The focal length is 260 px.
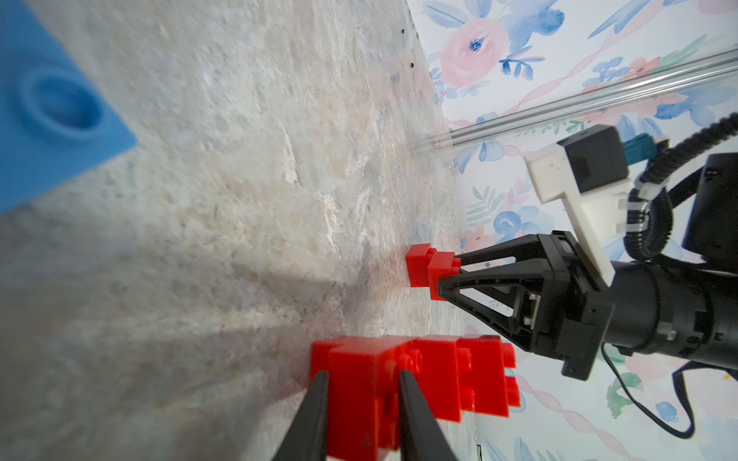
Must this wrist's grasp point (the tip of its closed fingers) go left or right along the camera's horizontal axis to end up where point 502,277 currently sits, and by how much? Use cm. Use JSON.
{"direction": "right", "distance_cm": 10.4}

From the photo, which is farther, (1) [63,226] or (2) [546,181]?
(2) [546,181]

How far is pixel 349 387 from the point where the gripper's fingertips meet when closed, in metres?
0.010

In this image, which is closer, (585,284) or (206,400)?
(206,400)

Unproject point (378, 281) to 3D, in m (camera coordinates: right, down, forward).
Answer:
(0.011, 0.032, 0.188)

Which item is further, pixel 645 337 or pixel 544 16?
pixel 544 16

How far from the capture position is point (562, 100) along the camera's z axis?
0.616 m

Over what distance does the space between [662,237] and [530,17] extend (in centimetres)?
44.5

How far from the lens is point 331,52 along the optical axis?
0.524 feet

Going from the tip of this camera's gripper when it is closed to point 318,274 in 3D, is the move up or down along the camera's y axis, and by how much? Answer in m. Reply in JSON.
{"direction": "up", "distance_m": 0.032}

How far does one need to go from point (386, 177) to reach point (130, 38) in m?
0.176

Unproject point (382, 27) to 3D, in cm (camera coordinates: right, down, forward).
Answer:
(1.8, -19.0, 25.3)

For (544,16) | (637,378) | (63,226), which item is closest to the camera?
(63,226)

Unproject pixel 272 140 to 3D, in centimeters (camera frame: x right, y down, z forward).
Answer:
(-3.8, -3.7, 10.8)

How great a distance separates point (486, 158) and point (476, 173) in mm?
46

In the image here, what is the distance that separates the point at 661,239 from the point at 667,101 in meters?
0.659

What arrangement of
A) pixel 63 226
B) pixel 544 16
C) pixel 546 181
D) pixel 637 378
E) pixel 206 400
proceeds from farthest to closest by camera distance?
pixel 637 378 > pixel 544 16 > pixel 546 181 > pixel 206 400 > pixel 63 226

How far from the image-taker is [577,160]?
15.8cm

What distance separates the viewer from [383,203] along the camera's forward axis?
0.692 feet

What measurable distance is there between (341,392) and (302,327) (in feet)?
0.112

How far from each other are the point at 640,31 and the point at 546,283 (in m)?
0.608

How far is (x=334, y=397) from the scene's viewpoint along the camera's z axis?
8.8 centimetres

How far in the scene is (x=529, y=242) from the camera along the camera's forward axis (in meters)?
0.215

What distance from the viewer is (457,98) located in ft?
1.998

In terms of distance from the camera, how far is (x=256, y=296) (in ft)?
0.305

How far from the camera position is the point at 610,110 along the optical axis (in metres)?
0.603

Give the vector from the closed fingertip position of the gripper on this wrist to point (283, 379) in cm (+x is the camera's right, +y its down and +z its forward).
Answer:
(-3.1, 0.2, 0.5)
